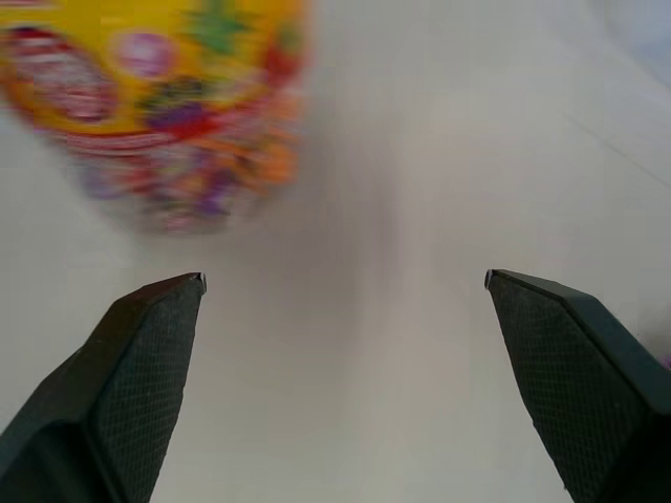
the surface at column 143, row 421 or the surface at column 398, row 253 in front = The surface at column 143, row 421
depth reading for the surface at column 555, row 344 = 7.4 cm
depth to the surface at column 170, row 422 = 7.8 cm
